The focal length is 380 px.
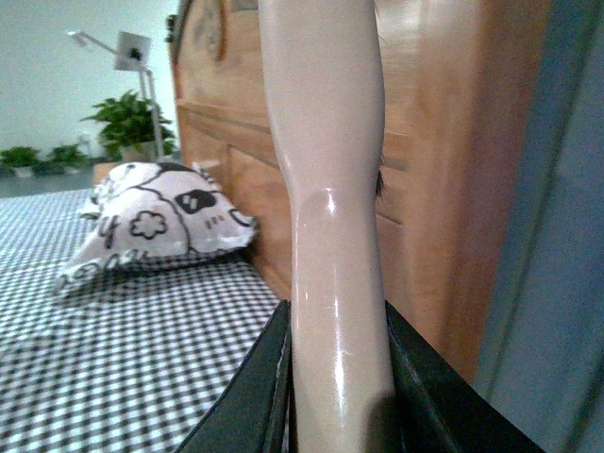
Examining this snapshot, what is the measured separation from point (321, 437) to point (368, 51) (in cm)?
10.1

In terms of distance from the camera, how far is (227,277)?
32.23 inches

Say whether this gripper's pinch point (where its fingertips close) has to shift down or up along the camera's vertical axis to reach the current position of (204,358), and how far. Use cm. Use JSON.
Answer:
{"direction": "down", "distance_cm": 16.9}

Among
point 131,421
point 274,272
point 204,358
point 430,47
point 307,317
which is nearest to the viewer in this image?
point 307,317

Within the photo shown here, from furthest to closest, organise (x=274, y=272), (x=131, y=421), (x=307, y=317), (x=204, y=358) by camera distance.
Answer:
(x=274, y=272)
(x=204, y=358)
(x=131, y=421)
(x=307, y=317)

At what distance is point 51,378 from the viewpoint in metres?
0.529

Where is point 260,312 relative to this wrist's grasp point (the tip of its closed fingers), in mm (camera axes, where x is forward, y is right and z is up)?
(578, -83, -125)

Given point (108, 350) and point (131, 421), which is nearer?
point (131, 421)

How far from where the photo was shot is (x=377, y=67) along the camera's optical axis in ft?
0.366

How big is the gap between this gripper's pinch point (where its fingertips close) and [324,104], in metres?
0.058

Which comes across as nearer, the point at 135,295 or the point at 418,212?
the point at 418,212

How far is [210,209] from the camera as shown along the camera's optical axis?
82.8 cm

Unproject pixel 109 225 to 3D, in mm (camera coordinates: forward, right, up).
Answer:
(737, -378, 12)

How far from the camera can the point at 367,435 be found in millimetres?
73

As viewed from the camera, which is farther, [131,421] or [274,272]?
[274,272]

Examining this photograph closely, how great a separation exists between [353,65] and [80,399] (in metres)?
0.567

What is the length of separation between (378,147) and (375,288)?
4.2 cm

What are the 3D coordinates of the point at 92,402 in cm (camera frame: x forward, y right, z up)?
(49.2, -27.6, -22.7)

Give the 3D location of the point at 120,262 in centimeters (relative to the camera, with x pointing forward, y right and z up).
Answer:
(72.4, -35.1, -6.1)

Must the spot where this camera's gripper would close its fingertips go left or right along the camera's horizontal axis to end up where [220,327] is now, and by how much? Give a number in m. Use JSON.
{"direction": "left", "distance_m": 0.146}

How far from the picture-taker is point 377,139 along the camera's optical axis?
0.107 m

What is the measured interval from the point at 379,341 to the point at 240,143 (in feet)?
2.439

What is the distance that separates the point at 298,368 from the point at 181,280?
77.8cm

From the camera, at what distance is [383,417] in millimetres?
75

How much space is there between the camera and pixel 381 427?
0.074 meters

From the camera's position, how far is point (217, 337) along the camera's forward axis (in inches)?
24.06
